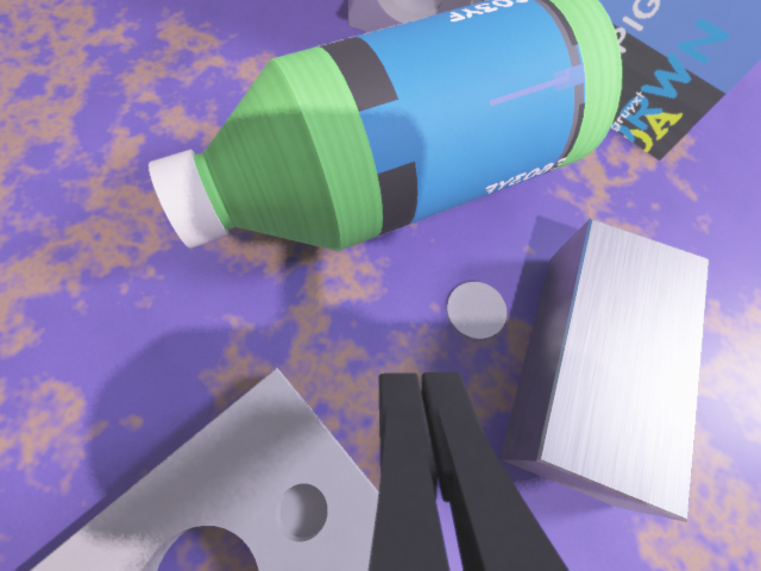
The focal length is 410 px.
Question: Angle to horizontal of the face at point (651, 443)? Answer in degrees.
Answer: 0°

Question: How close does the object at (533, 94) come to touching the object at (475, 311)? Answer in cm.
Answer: 3.0 centimeters

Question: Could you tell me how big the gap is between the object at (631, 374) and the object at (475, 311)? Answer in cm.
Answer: 1.1 centimeters

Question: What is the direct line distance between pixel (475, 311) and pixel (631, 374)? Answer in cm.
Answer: 5.7 centimeters

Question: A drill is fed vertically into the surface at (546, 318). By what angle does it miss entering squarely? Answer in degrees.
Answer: 90°

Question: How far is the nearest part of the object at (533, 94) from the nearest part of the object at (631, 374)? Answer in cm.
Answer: 2.6 centimeters

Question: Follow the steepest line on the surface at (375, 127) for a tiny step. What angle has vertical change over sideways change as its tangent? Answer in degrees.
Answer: 32°

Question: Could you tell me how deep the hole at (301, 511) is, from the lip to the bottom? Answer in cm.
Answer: 0.7 centimeters

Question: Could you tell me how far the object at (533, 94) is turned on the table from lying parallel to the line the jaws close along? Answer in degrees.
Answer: 23°

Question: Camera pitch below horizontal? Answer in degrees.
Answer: 68°

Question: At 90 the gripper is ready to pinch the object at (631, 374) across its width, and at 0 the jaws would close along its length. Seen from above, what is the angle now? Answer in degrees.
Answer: 68°

